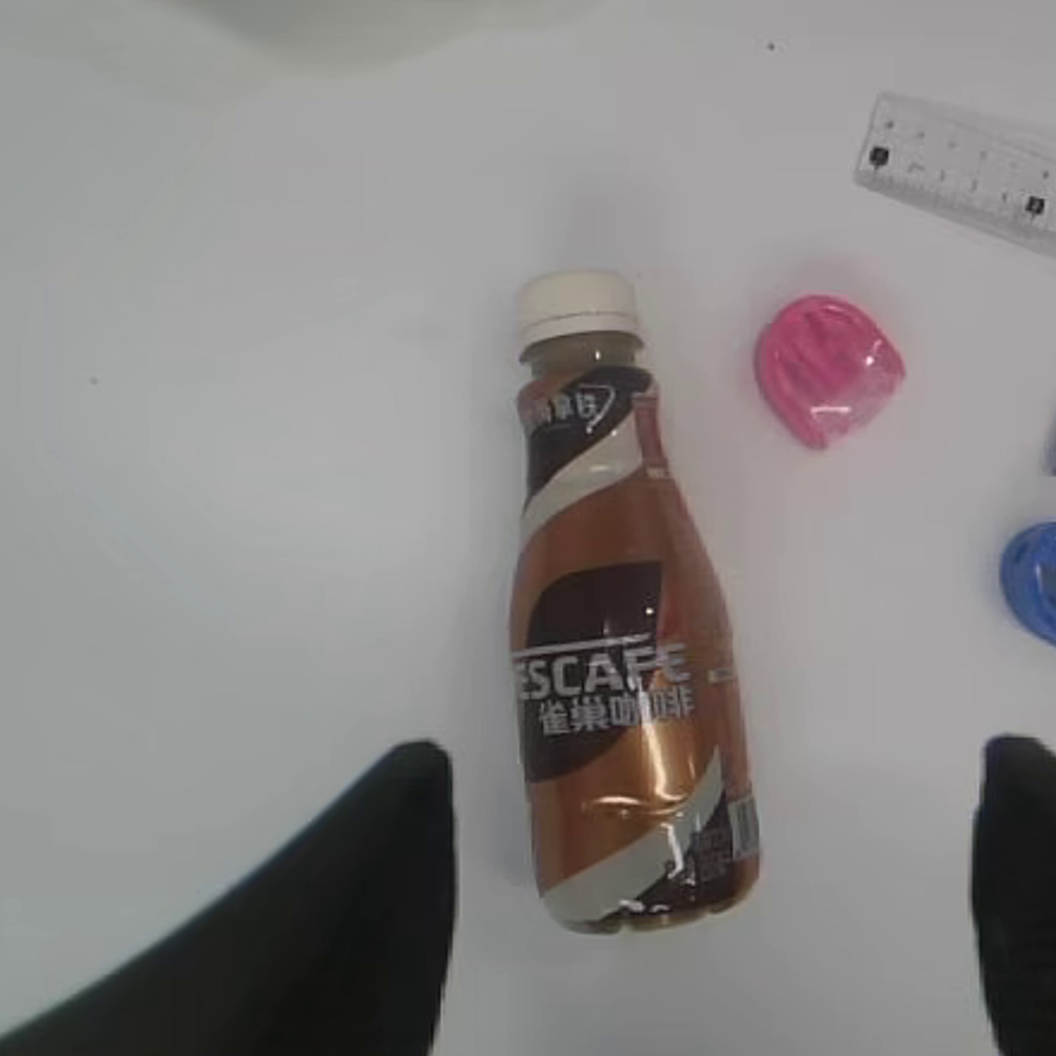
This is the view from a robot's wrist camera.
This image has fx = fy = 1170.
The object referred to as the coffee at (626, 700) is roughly 16.4 cm long.
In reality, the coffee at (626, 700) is 5.3 cm wide.
